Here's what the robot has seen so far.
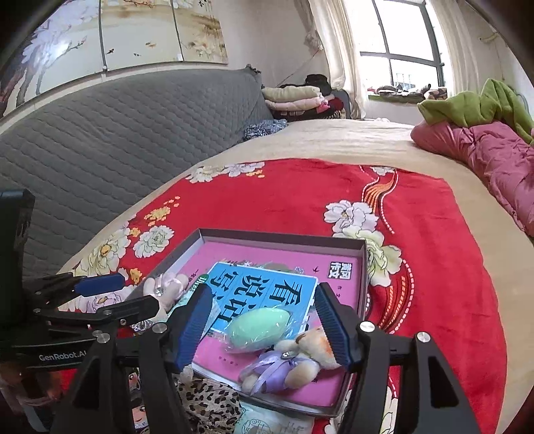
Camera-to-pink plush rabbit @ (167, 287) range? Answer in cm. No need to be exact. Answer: 26 centimetres
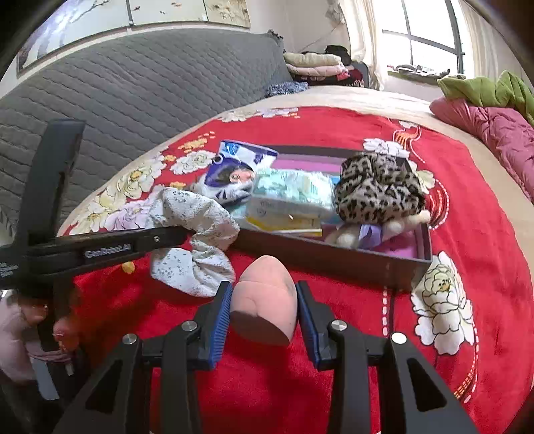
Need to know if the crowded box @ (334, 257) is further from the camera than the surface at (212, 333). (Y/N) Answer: Y
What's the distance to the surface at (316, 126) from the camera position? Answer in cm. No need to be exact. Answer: 46 centimetres
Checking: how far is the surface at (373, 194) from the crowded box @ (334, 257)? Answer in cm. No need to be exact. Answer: 6 centimetres
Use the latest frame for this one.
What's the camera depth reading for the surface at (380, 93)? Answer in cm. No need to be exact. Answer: 103 centimetres
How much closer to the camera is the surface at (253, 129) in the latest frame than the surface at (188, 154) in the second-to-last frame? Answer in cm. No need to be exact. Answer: 38 centimetres
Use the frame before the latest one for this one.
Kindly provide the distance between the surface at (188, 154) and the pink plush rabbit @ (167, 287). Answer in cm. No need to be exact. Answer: 82 centimetres
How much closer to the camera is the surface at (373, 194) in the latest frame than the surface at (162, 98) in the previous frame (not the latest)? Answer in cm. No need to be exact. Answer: 59 centimetres
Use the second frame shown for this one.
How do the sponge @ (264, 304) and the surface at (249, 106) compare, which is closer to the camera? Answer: The sponge @ (264, 304)
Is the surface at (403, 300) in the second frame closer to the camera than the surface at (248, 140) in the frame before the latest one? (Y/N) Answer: Y
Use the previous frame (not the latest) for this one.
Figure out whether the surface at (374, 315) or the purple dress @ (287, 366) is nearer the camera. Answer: The purple dress @ (287, 366)
